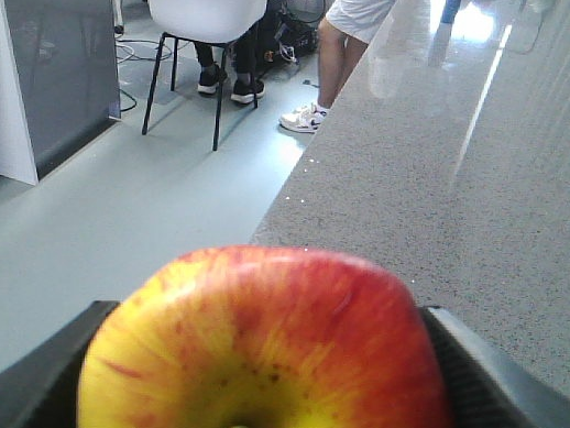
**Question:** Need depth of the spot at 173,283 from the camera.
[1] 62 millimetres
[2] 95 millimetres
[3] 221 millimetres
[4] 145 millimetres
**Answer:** [2] 95 millimetres

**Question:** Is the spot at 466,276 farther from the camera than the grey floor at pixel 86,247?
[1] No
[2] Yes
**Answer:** [1] No

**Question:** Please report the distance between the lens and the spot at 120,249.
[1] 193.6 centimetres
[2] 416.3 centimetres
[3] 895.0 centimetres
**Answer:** [1] 193.6 centimetres

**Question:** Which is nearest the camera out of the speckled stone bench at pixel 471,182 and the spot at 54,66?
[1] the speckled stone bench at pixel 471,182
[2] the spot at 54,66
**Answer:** [1] the speckled stone bench at pixel 471,182

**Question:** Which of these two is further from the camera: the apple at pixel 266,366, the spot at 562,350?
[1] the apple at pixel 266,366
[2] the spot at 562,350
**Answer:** [2] the spot at 562,350

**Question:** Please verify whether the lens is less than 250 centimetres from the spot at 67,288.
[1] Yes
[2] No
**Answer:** [1] Yes

